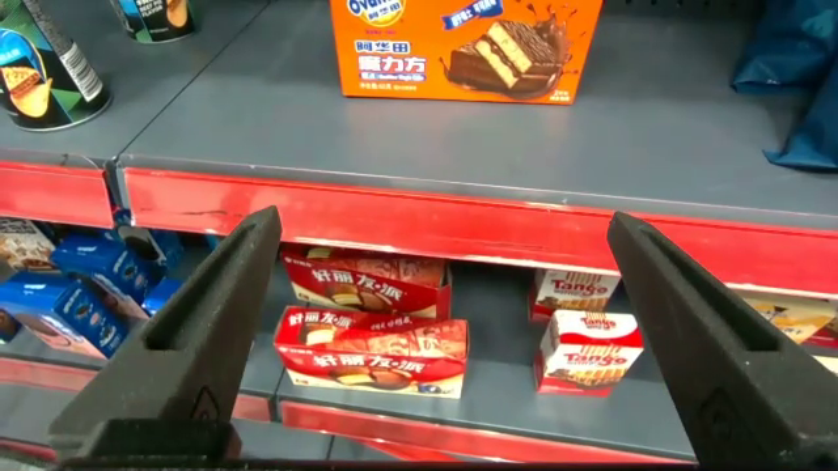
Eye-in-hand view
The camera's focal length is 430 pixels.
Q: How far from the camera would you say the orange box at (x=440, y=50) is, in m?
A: 0.297 m.
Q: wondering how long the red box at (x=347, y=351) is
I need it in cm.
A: 23.5 cm.
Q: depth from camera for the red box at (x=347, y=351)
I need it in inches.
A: 20.6 in.
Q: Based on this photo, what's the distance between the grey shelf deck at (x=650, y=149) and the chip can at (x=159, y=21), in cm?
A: 44.8 cm.
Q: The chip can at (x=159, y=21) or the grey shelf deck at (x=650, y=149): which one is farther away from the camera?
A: The chip can.
